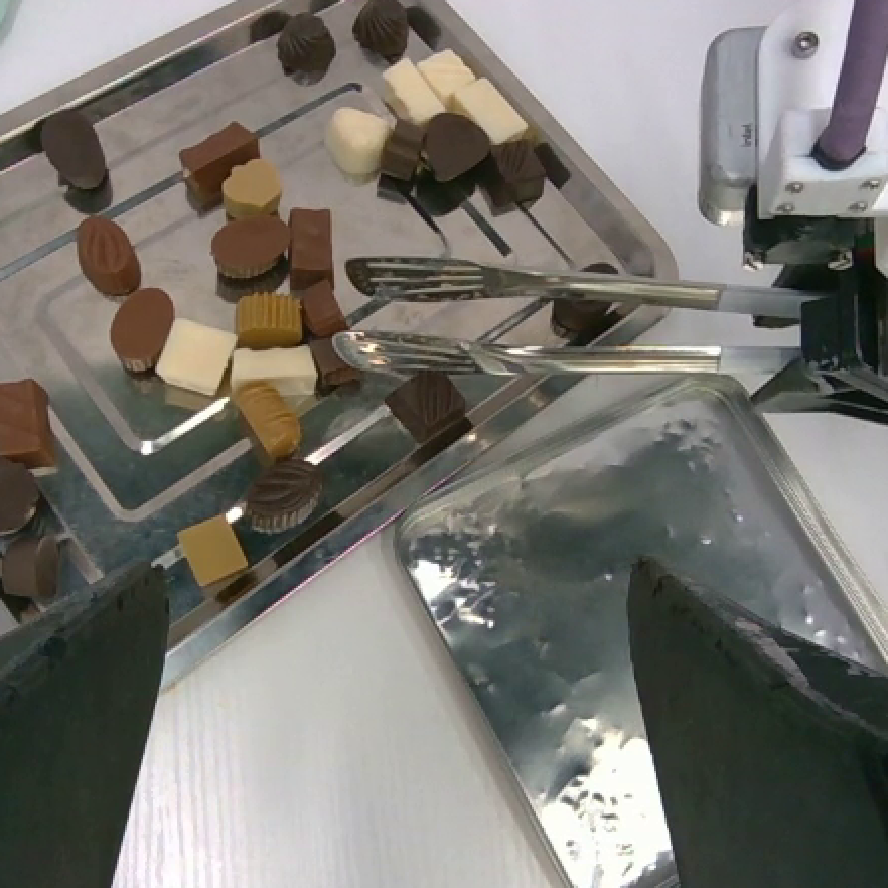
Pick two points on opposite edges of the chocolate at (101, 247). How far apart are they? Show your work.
Real size ≈ 3.7 cm
Edges: (87, 218), (125, 294)
Size in the image = sqrt((125 - 87)^2 + (294 - 218)^2) = 85 px
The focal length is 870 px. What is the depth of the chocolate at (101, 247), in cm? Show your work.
Distance = focal length * real size / size in the image = 870 * 3.7 / 85 = 37.9 cm
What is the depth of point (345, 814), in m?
0.334
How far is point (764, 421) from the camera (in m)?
0.404
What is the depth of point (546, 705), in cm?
35.3
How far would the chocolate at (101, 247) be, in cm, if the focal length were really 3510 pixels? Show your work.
Distance = focal length * real size / size in the image = 3510 * 3.7 / 85 = 152.8 cm
